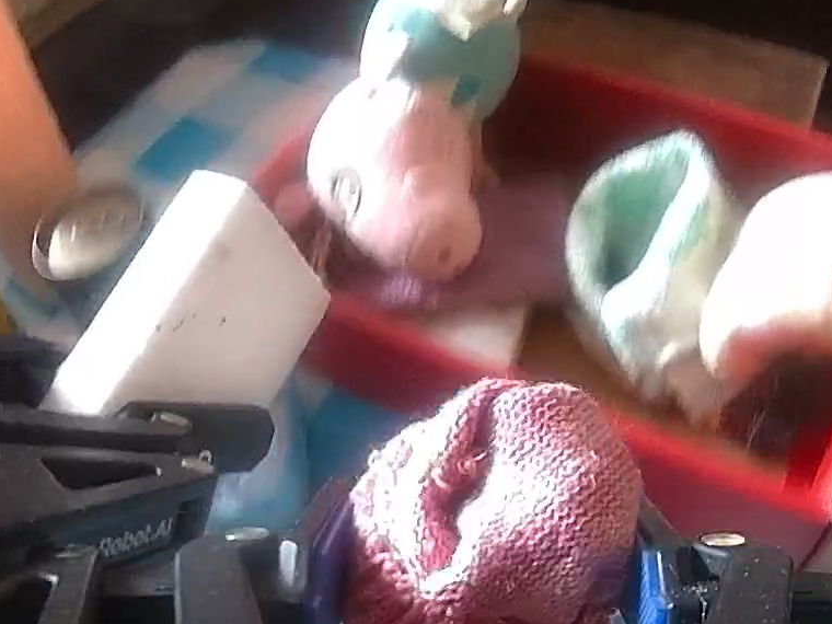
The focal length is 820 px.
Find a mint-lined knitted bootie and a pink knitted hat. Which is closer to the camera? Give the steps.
Mint-lined knitted bootie: pixel (639, 250), depth ≈ 34.4 cm
Pink knitted hat: pixel (486, 545), depth ≈ 10.3 cm
Compare the depths: 10.3 < 34.4
Answer: pink knitted hat
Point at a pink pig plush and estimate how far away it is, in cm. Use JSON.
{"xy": [412, 162], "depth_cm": 33.7}
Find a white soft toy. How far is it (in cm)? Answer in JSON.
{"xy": [798, 272], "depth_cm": 28.5}
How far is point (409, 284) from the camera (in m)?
0.357
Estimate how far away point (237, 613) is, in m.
0.076
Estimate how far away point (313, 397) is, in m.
0.365
